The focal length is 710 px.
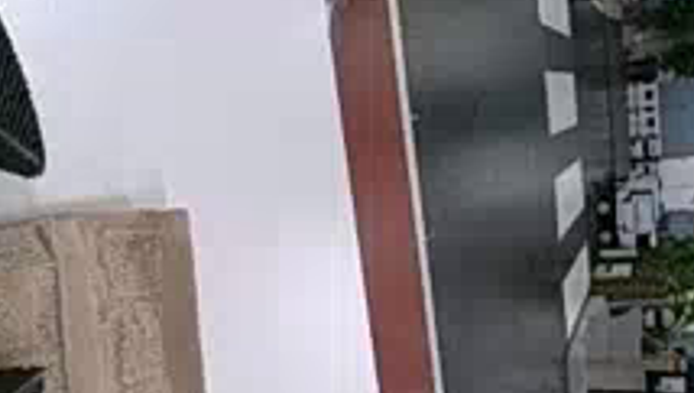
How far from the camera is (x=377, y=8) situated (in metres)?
2.792

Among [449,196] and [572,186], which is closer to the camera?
[449,196]

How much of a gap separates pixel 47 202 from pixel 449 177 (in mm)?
3338

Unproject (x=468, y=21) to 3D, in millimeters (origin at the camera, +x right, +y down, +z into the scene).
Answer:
(660, -954, 4055)

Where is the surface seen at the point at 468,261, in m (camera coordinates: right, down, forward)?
(0.628, 0.346, 3.719)

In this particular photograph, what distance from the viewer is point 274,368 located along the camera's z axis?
32.6 cm

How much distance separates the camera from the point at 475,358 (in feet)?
12.032

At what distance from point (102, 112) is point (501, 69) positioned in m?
4.652

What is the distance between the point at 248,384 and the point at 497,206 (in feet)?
13.784

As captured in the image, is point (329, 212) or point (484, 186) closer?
point (329, 212)

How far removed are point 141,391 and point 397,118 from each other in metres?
2.710

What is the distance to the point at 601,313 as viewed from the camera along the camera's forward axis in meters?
8.042

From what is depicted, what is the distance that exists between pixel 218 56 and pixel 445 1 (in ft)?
11.576

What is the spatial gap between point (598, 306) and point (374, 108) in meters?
6.146

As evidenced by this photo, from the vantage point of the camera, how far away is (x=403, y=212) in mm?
2898

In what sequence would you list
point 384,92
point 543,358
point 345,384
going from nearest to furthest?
point 345,384
point 384,92
point 543,358

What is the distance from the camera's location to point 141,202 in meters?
0.258

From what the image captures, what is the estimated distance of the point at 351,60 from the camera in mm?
2532

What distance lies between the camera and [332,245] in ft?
1.284

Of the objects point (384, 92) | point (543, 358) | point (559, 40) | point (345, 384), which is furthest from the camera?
point (559, 40)

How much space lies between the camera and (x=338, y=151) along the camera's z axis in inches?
16.01

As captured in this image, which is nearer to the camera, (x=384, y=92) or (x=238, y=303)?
(x=238, y=303)

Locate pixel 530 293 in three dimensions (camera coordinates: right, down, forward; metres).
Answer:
(1.301, 0.706, 5.093)
